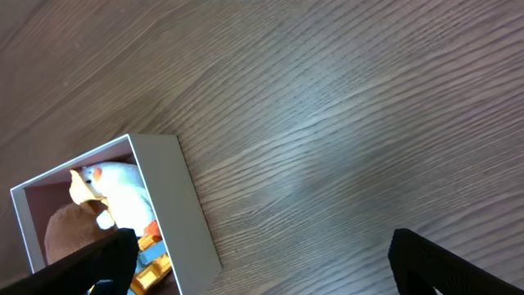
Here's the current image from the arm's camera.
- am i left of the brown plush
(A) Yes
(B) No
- B
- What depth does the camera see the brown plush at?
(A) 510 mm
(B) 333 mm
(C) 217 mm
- B
